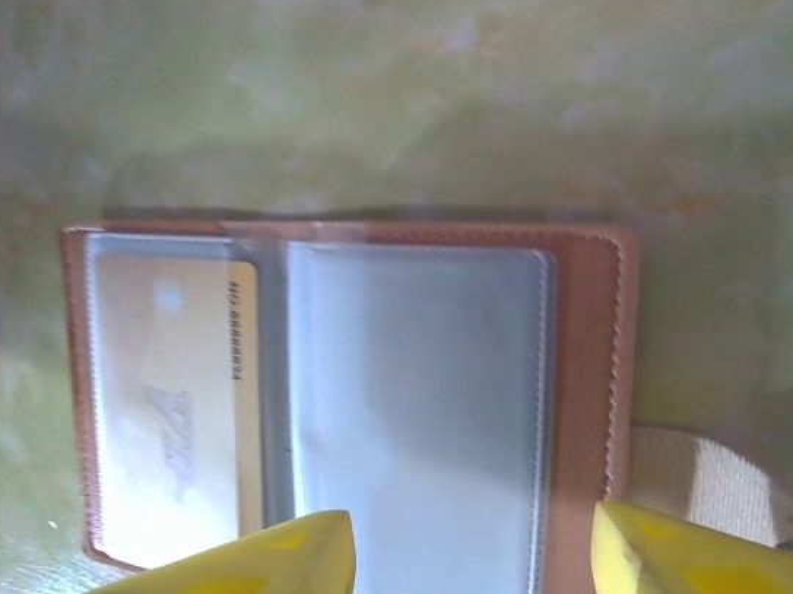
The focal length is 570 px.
The card holder at (438, 368) closer than 8.2 centimeters to the fingertips? Write 1 for yes and 0 for no.
1

